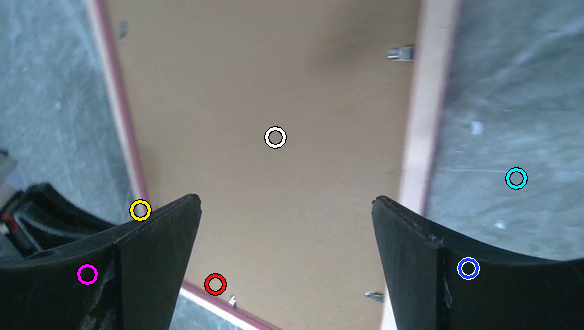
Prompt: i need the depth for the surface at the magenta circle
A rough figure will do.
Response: The depth is 7 cm.

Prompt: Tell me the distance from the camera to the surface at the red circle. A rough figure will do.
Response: It's roughly 39 cm from the lens.

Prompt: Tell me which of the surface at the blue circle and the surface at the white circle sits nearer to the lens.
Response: The nearer one is the surface at the blue circle.

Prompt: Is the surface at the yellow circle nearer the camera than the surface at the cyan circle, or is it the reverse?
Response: The surface at the cyan circle is closer to the camera.

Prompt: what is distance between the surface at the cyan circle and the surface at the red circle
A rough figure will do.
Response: It's about 35 cm.

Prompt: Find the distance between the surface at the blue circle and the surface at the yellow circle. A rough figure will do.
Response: Roughly 44 cm in a straight line.

